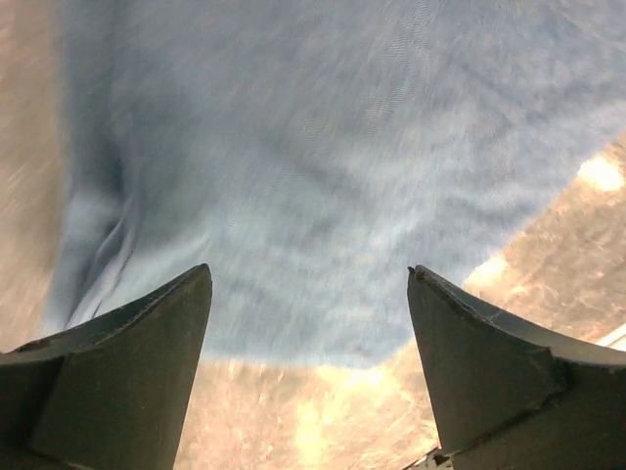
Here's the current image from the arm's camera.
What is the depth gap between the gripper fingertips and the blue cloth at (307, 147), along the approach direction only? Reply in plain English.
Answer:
The approach-axis offset between the TCP and the blue cloth at (307, 147) is 57 mm.
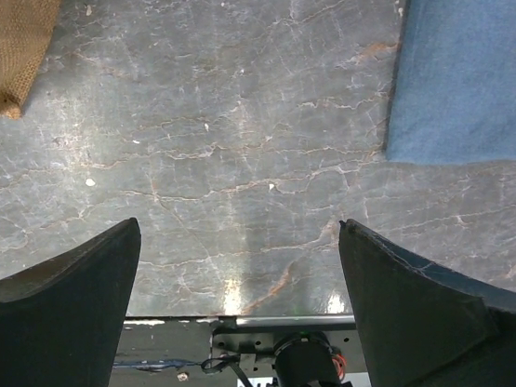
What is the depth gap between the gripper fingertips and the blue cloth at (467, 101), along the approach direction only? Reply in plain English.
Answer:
The approach-axis offset between the TCP and the blue cloth at (467, 101) is 155 mm.
